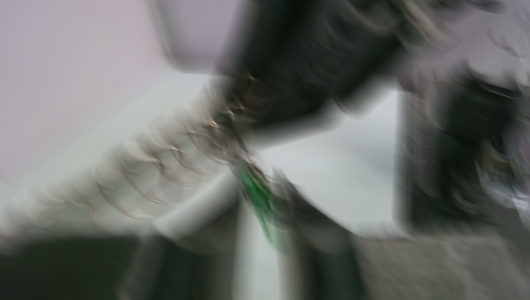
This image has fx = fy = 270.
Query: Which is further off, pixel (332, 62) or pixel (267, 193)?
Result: That would be pixel (267, 193).
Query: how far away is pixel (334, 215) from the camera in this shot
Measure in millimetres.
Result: Approximately 383 mm.
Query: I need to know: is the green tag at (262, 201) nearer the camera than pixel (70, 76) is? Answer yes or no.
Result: yes
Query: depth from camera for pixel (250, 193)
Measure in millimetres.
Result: The depth is 132 mm.
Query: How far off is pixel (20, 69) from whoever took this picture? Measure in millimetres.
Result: 517 mm or so.
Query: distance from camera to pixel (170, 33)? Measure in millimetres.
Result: 826 mm.
